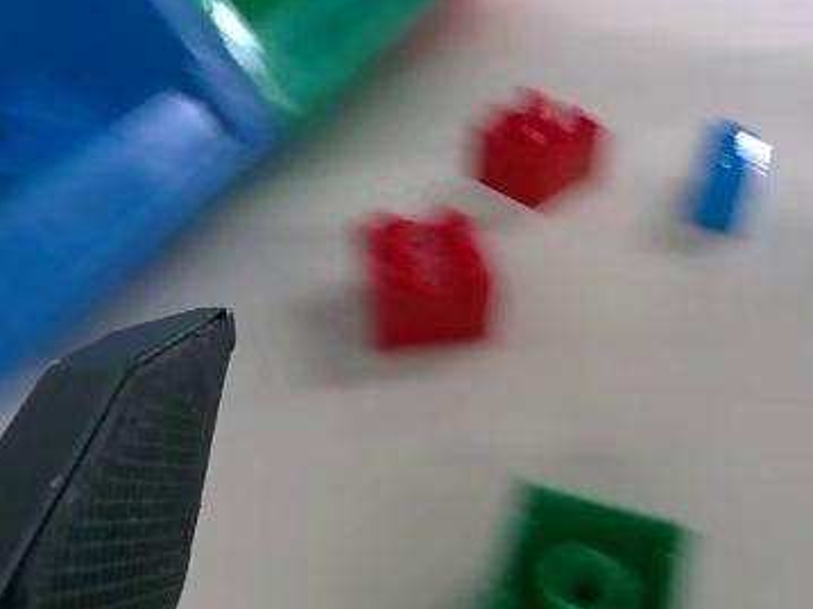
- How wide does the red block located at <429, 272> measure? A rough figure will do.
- Approx. 3 cm.
